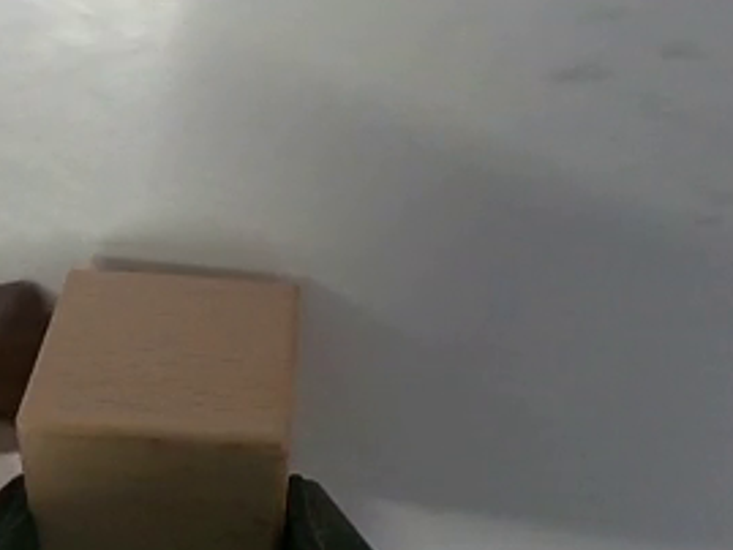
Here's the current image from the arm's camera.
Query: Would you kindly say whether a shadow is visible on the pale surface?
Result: Yes, a shadow is visible on the surface.
Query: what is distance between the light tan wood block at pixel (x=159, y=434) and the spot at pixel (x=598, y=543)
Result: 0.073 meters
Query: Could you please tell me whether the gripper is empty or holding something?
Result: Holding something
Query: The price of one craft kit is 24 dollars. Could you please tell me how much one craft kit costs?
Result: One craft kit costs 24 dollars.
Query: Depth to the spot at pixel (x=647, y=25), please.
Result: 0.120 meters
Query: How far does the light tan wood block at pixel (x=159, y=434) lie from the point of view of this shot?
Result: 0.113 meters
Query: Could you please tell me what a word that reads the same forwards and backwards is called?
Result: A palindrome
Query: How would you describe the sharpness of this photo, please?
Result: Somewhat soft and blurry
Query: Does the spot at pixel (x=148, y=72) lie farther from the camera than the spot at pixel (x=598, y=543)? (yes/no)
Result: no
